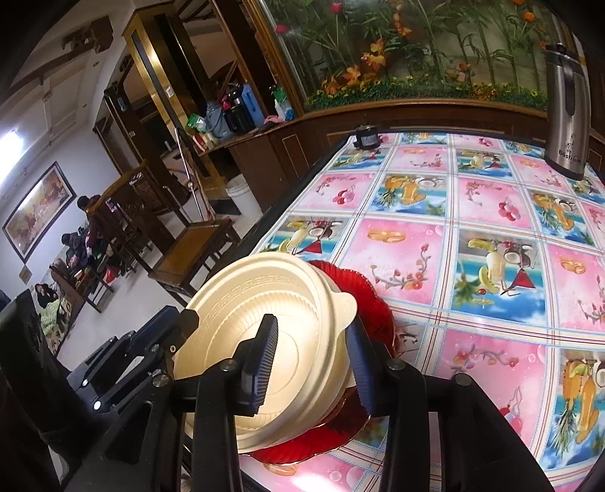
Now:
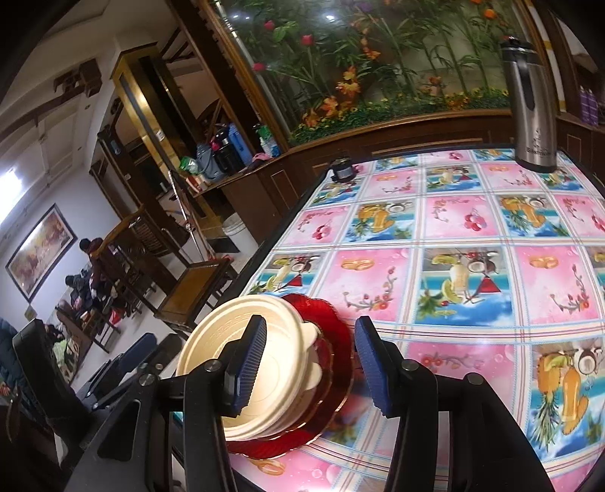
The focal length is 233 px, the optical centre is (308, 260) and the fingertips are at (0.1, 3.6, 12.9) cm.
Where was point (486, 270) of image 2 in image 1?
[522, 262]
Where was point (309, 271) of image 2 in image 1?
[329, 238]
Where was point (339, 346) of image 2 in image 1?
[374, 329]
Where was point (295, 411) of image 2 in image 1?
[322, 404]
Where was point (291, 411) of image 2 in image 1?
[319, 405]
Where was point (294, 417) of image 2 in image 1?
[321, 416]
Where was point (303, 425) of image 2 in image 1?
[327, 423]
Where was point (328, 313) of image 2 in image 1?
[361, 288]
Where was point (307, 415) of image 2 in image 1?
[334, 410]
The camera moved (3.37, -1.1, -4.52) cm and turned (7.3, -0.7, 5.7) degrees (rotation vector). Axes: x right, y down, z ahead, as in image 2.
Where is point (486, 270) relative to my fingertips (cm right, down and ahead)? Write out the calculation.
Match in image 1: (522, 262)
Lens distortion: too large to triangulate
Depth by eye ≈ 23.7 cm
Right of the camera ≈ 23.0 cm
Down from the camera ≈ 1.2 cm
From the fingertips = (right, down, depth) − fingertips = (23.0, 1.2, 23.7) − (0.1, 3.6, 12.9) = (22.9, -2.4, 10.8) cm
Between the fingers? no
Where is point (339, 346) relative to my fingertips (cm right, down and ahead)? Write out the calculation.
Match in image 1: (374, 329)
Lens distortion: small
With the camera's turn undone = (374, 329) rotated by (-7.3, 0.7, -5.7) degrees = (389, 355)
Parallax in x = 389 − 339 = 50 px
Pixels from centre = 389 − 308 = 81 px
Depth = (focal length × move right − pixels from centre × move ahead) / parallax = (233 × 3.37 − 81 × (-4.52)) / 50 = (785.21 − (-366.12)) / 50 = 1151.33 / 50 = 23.0 cm
Right of the camera ≈ 3.2 cm
Down from the camera ≈ 9.0 cm
From the fingertips = (right, down, depth) − fingertips = (3.2, 9.0, 23.0) − (0.1, 3.6, 12.9) = (3.1, 5.4, 10.1) cm
Between the fingers? no
